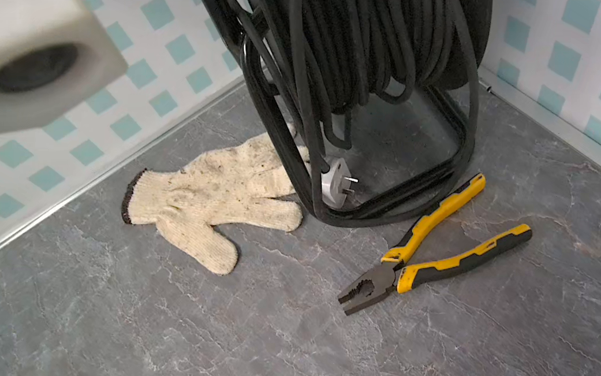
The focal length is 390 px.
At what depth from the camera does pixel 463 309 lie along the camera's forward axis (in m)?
0.302

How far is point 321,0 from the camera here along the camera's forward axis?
0.826 feet

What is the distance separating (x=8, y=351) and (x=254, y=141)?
0.319 metres

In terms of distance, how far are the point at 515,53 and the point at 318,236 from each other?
289 millimetres

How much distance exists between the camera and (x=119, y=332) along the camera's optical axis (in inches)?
15.69

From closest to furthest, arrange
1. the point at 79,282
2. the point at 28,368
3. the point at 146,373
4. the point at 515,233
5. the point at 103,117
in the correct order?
the point at 515,233, the point at 146,373, the point at 28,368, the point at 79,282, the point at 103,117

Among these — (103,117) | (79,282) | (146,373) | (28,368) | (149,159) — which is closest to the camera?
(146,373)

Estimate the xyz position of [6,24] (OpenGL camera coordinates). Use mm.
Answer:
(-47, 24, -75)

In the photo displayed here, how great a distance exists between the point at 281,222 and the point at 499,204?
214 millimetres

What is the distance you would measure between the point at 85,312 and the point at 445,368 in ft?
1.178

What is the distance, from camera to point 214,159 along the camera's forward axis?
477 millimetres

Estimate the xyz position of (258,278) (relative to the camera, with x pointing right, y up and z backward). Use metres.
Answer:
(-0.038, -0.083, -0.382)

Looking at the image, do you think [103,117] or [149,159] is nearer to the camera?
[149,159]

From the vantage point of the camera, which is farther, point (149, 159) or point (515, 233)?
point (149, 159)

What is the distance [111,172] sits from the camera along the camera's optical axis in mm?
570

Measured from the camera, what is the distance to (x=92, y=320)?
1.364 feet

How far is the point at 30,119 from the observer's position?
0.313 ft

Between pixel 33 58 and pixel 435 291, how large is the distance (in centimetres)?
30.8

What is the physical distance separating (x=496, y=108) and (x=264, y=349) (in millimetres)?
330

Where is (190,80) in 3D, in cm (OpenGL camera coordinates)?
(-15.1, 14.0, -60.5)

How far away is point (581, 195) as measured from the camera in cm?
32.1

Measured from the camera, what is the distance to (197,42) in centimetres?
58.2

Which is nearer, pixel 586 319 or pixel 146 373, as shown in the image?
pixel 586 319
